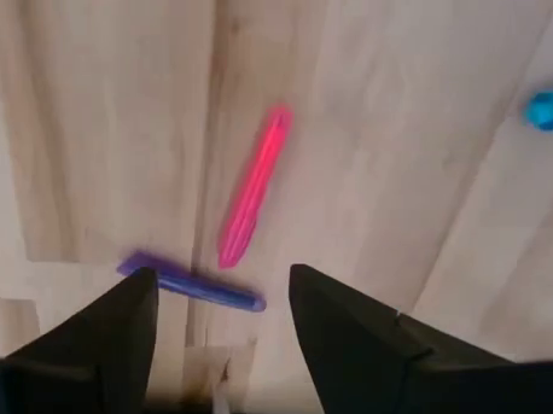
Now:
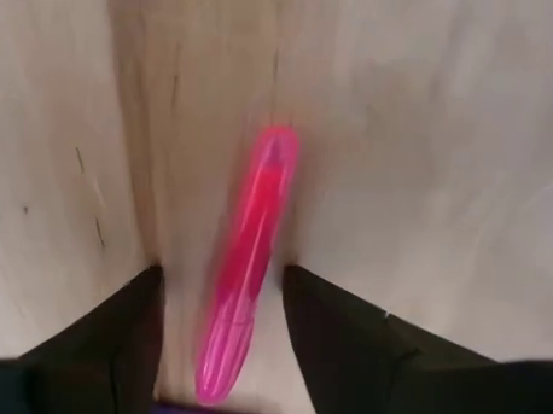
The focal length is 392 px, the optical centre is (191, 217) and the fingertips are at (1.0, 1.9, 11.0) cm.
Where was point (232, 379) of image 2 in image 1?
[241, 252]
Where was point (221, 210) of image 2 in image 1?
[250, 146]
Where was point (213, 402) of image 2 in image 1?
[227, 267]
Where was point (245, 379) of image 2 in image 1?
[248, 257]
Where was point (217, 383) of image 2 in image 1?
[232, 251]
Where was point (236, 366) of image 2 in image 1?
[243, 245]
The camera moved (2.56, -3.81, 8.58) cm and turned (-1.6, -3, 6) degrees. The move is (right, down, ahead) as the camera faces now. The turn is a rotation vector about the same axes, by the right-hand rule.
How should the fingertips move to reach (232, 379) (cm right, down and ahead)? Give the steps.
In image 1: (241, 252)
Lens distortion: small
Corrected for the turn = (241, 252) rotated by (1.6, 3, -6) degrees = (265, 235)
Disparity in y = 235 - 379 = -144 px
Pixels from centre = 235 - 217 = 18 px
Depth = (focal length · move down - pixels from centre · move ahead) / disparity = (392 · (-3.81) - 18 · 8.58) / (-144) = (-1493.52 - 154.44) / (-144) = -1647.96 / (-144) = 11.4 cm
Right of the camera = (x - centre x) · depth / focal length = (232 - 191) · 11.4 / 392 = 1.2 cm
Down from the camera = (y - centre y) · depth / focal length = (379 - 217) · 11.4 / 392 = 4.7 cm
From the fingertips = (right, down, depth) - fingertips = (1.2, 4.7, 11.4) - (1.0, 1.9, 11.0) = (0.2, 2.8, 0.4) cm
If I closed now, would that point be between the fingertips? no
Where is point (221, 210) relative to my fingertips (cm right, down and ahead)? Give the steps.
In image 1: (250, 146)
Lens distortion: small
Corrected for the turn = (250, 146) rotated by (1.6, 3, -6) degrees = (263, 127)
Disparity in y = 127 - 210 = -83 px
Pixels from centre = 127 - 217 = -90 px
Depth = (focal length · move down - pixels from centre · move ahead) / disparity = (392 · (-3.81) - (-90) · 8.58) / (-83) = (-1493.52 - (-772.2)) / (-83) = -721.32 / (-83) = 8.7 cm
Right of the camera = (x - centre x) · depth / focal length = (221 - 191) · 8.7 / 392 = 0.7 cm
Down from the camera = (y - centre y) · depth / focal length = (210 - 217) · 8.7 / 392 = -0.2 cm
From the fingertips = (right, down, depth) - fingertips = (0.7, -0.2, 8.7) - (1.0, 1.9, 11.0) = (-0.3, -2.1, -2.3) cm
If I closed now, would that point be between the fingertips? no
